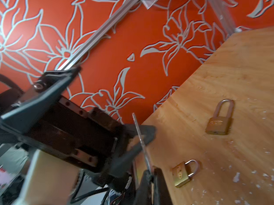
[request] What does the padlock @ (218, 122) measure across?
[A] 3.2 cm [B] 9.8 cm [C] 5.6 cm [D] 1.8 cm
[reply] C
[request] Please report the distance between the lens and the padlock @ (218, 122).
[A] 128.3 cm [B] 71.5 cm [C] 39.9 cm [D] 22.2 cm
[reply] C
